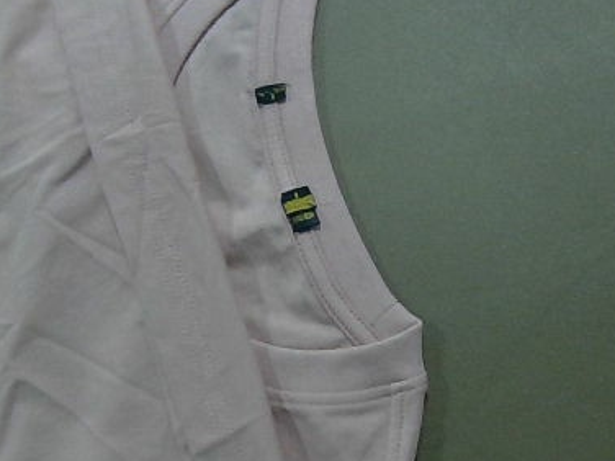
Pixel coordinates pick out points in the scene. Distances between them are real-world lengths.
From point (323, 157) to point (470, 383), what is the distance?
10.4 cm

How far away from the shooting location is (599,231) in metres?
0.274

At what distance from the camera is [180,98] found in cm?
31.7

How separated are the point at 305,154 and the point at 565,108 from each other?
0.333ft

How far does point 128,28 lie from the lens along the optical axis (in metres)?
0.323

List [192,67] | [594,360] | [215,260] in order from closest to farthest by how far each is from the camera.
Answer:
[594,360], [215,260], [192,67]

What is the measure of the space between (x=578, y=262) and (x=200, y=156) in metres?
0.153

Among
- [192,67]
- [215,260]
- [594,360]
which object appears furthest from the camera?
[192,67]

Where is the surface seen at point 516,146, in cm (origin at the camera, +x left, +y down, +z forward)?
(-8.0, -3.2, 28.7)

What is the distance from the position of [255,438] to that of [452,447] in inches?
2.88

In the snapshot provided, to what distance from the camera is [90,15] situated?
32.8 centimetres

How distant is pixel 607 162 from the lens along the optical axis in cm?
27.8

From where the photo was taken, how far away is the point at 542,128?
286 mm

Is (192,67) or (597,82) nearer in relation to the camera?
(597,82)

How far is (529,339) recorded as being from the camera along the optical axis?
0.893 feet

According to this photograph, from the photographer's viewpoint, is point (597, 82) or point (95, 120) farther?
point (95, 120)

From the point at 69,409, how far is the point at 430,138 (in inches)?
7.00

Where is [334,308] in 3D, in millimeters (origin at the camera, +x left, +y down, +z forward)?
(-10, 30, 288)

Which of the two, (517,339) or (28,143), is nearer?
(517,339)

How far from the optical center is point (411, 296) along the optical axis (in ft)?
0.932

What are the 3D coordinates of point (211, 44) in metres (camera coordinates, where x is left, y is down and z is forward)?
(0.039, -0.076, 0.318)

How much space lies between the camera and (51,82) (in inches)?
12.95

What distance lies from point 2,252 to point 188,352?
0.091 meters
